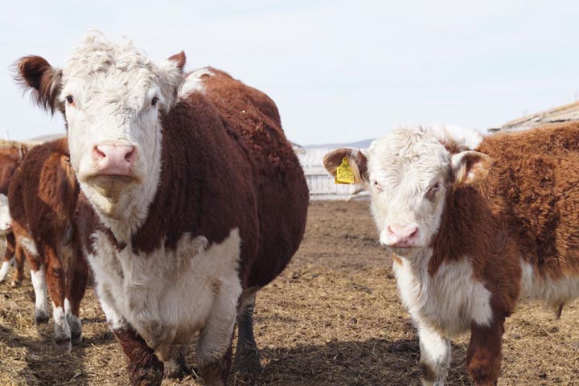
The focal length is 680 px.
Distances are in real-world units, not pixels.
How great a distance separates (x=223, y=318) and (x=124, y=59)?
1.58 metres

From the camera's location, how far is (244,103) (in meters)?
5.56

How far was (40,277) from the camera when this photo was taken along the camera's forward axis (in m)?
6.93

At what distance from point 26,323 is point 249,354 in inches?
106

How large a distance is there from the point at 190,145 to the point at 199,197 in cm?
34

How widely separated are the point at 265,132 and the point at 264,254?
103cm

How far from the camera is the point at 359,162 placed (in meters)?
4.64

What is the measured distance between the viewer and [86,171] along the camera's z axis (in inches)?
124

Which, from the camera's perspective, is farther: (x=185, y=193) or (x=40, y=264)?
(x=40, y=264)

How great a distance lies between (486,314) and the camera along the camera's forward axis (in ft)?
13.8

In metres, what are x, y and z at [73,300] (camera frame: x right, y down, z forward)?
(-2.10, 1.05, 6.59)

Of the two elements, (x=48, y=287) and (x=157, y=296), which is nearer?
(x=157, y=296)

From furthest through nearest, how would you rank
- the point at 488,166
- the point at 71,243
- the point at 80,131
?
the point at 71,243, the point at 488,166, the point at 80,131

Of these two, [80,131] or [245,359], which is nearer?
[80,131]

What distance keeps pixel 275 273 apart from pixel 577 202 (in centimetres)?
225

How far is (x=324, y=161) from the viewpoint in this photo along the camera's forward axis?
183 inches

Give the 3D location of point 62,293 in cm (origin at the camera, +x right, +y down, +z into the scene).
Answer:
(-213, 94, 633)

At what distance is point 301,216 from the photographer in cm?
559

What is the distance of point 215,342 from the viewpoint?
4.02m

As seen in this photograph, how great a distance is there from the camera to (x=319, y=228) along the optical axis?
13.8 metres

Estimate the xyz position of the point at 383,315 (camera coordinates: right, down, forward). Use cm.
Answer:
(100, 131, 720)

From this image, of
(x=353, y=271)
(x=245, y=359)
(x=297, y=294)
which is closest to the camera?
(x=245, y=359)

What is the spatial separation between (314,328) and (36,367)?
8.45 feet
